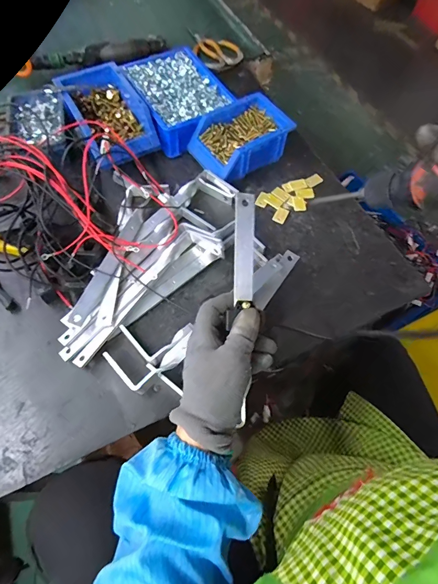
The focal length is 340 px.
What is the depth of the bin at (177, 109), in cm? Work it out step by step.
Endpoints: (130, 62), (179, 156)
Actual size ~ 19.7 cm
Size in pixels = sqrt((179 - 130)**2 + (156 - 62)**2) = 106 px
Depth = focal length * actual size / size in pixels = 340 * 19.7 / 106 = 63.2 cm
